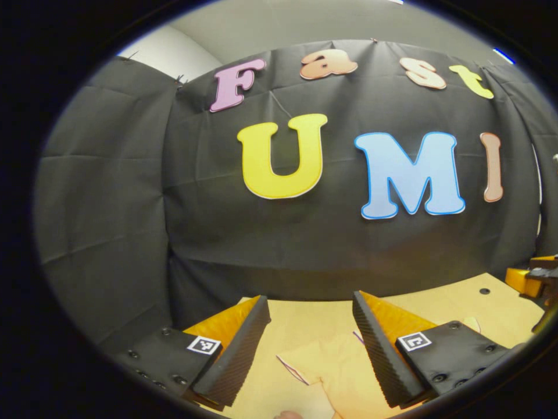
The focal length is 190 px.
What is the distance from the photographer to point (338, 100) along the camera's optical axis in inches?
23.04

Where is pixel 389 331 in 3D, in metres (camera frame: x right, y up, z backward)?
(0.057, -0.077, -0.067)

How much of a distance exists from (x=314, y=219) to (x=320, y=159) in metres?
0.241

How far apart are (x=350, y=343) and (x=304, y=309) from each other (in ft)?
0.850

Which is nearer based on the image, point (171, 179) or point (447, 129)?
point (447, 129)

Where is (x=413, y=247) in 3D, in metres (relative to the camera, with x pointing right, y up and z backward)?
(0.466, -0.152, -0.514)

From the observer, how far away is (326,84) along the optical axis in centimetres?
60.0

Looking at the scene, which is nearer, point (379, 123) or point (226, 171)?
point (379, 123)

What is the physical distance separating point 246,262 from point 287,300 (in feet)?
0.820

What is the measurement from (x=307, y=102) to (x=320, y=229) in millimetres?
572

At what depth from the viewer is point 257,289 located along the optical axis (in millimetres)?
717

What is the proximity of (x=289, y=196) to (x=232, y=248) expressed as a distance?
33.0cm

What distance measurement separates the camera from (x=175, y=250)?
2.646 ft

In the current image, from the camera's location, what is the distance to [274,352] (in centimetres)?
40.0

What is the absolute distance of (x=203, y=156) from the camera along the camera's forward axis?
77.1 cm

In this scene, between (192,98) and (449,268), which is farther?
(192,98)

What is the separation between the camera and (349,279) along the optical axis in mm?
601

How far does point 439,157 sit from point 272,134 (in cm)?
63.8

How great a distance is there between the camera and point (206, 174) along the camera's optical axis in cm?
76.0

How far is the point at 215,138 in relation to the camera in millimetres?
753

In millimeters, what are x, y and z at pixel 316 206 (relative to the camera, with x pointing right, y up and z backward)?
(128, 13, -627)
